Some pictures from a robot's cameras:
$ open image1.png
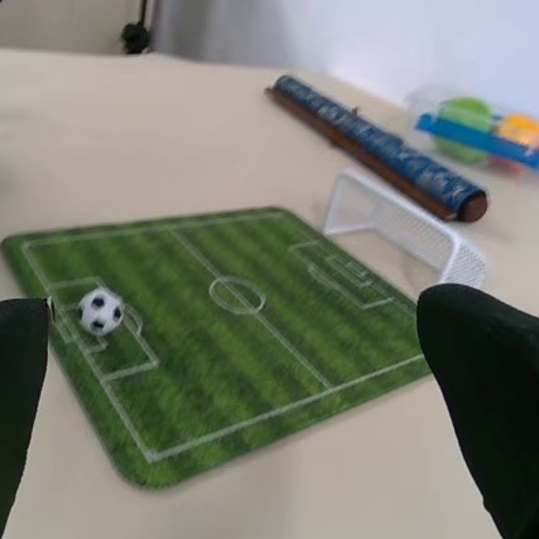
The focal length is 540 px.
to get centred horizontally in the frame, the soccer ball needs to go right.
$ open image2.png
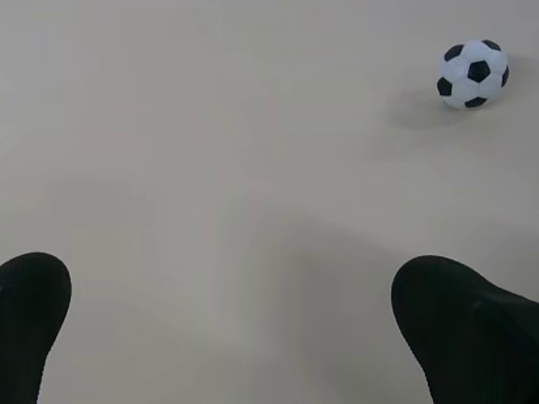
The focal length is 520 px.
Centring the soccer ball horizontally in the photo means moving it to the left.
